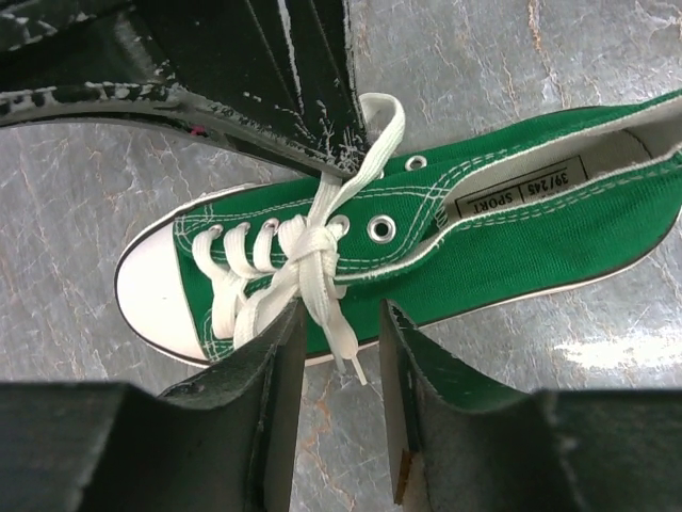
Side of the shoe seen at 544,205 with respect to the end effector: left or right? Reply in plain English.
Measured against the claw, the shoe seen at 544,205 lies right.
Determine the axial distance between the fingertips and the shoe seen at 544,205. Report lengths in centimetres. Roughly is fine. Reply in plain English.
Only counting the approach direction, the shoe seen at 544,205 is forward of the fingertip plane by 2 centimetres.
